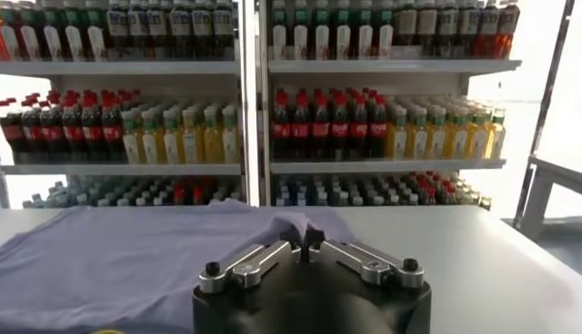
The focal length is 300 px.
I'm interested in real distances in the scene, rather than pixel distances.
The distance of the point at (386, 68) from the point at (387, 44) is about 8.5 cm.
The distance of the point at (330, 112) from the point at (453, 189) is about 56.5 cm.
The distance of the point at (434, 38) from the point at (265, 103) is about 63.4 cm.
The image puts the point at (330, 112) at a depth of 110.5 cm.
